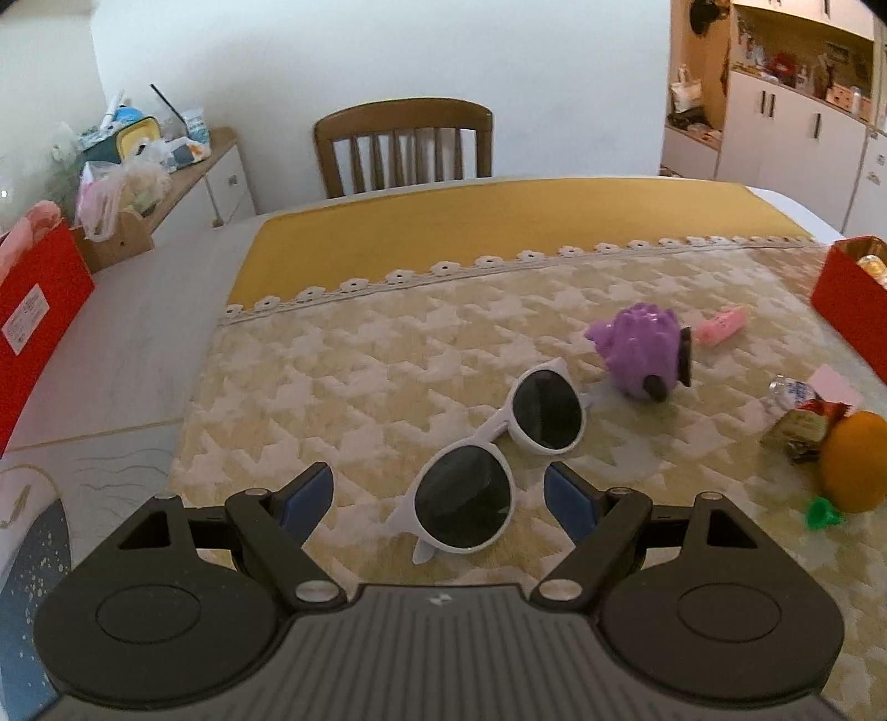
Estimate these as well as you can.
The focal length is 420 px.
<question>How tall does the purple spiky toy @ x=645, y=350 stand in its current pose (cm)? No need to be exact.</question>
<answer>4 centimeters</answer>
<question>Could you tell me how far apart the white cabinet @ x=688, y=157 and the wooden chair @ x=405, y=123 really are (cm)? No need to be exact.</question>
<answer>235 centimeters</answer>
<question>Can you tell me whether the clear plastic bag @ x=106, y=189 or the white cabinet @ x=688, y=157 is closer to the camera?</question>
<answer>the clear plastic bag</answer>
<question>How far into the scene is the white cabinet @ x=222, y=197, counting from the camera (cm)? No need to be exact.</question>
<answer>72 centimeters</answer>
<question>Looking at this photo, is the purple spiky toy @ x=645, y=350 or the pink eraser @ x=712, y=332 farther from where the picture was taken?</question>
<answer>the pink eraser</answer>
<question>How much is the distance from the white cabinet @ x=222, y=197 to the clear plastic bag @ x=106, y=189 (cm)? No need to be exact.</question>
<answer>37 centimeters</answer>
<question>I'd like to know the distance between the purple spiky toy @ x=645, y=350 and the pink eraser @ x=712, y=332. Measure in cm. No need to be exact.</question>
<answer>9 centimeters</answer>
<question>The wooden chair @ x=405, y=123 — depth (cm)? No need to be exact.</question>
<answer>87 centimeters</answer>
